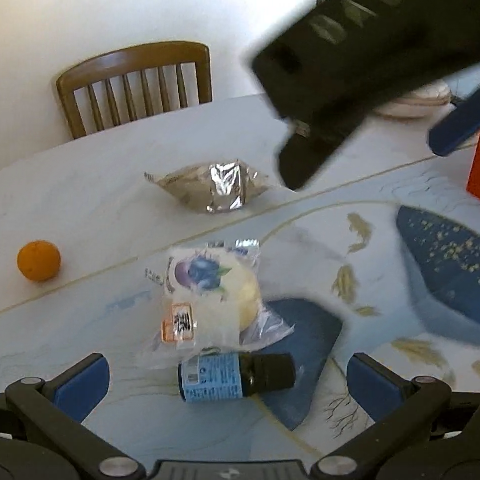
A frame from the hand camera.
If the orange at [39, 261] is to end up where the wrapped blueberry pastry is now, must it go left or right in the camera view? right
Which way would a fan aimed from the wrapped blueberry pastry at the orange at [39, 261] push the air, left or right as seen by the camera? left
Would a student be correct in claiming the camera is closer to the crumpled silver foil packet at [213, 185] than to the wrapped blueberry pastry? no
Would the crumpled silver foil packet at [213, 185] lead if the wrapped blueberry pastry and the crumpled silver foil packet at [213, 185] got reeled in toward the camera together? no
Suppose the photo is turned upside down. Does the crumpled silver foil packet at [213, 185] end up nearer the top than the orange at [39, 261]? no
